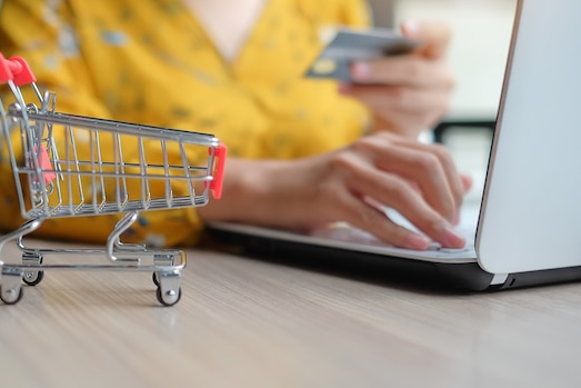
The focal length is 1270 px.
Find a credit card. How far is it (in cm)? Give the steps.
Location: (357, 51)
Endpoints: (306, 71), (417, 41)
Apparent span = √((417 - 306)² + (71 - 41)²) = 115 px
Physical span ≈ 7.7 cm
Distance = focal length × physical span / apparent span = 1270 × 7.7 / 115 = 85.0 cm
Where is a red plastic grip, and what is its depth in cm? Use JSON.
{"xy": [2, 69], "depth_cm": 58.2}
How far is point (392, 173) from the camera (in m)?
0.710
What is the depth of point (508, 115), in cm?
59.9
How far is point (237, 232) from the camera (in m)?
0.769
